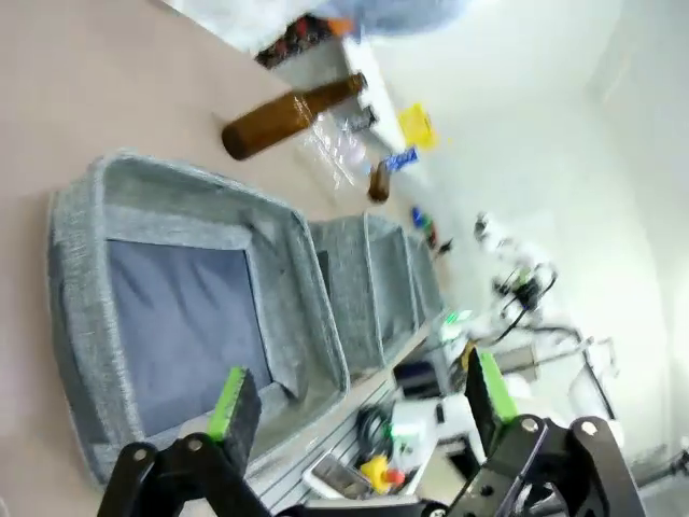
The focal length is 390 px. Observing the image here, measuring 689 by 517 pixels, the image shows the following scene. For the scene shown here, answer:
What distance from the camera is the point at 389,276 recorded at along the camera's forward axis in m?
0.766

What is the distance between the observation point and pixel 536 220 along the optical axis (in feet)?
10.198

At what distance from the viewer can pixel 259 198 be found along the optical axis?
37.2cm

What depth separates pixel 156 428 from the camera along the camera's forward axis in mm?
261

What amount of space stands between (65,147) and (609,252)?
3628 mm

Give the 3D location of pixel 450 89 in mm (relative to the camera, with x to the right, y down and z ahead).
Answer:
(827, -1365, 2765)

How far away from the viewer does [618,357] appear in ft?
9.237

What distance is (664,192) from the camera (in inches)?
84.25

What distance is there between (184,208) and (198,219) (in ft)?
0.080

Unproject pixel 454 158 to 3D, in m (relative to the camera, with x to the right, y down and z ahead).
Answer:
(0.998, -0.957, 3.355)

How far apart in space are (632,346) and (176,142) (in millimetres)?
3746

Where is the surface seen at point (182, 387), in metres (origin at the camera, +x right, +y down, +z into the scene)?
(-0.138, 0.105, 0.300)

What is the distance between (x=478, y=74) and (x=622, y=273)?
208.1 cm

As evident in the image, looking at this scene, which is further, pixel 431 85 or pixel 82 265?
pixel 431 85

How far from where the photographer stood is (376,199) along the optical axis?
1.012 m

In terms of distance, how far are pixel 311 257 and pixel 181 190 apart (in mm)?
173

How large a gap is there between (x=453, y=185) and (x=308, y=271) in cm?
319.9

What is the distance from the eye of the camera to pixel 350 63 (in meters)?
1.305

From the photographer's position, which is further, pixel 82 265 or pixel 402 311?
pixel 402 311

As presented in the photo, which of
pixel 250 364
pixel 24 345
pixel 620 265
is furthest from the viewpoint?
pixel 620 265

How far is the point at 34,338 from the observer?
0.191 metres

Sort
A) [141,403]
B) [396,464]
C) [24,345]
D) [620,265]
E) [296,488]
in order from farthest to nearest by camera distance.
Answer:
[620,265] > [396,464] > [296,488] > [141,403] > [24,345]

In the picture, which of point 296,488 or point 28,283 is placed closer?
point 28,283
